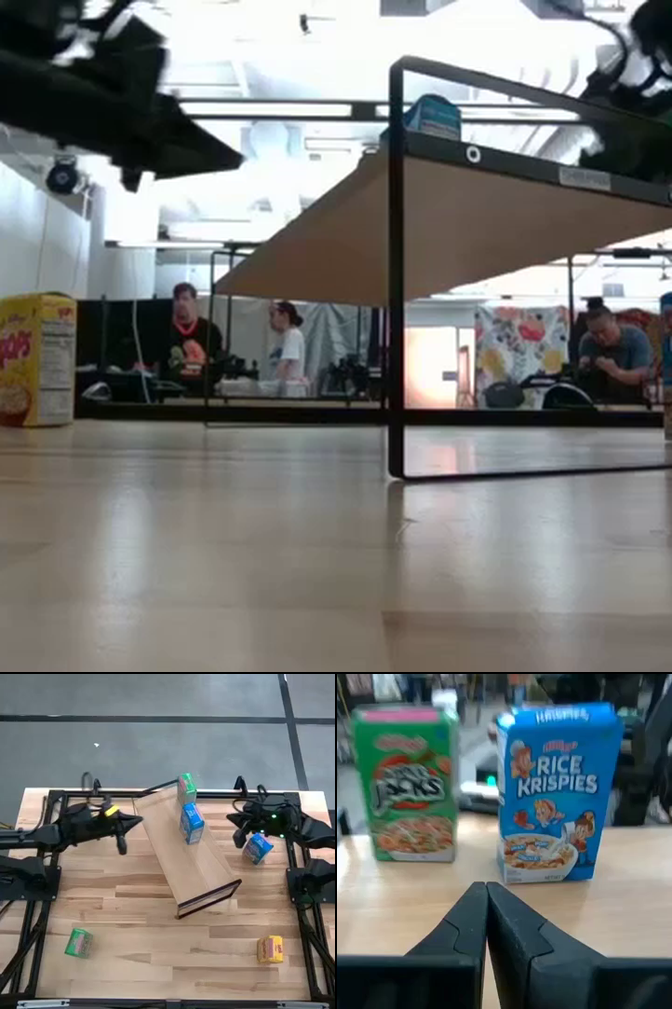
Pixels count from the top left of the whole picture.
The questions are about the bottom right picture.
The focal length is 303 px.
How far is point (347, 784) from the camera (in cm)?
336.4
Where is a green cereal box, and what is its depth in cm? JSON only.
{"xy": [405, 784], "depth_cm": 23.5}
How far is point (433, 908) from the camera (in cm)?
22.4
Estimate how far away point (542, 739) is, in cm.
19.5
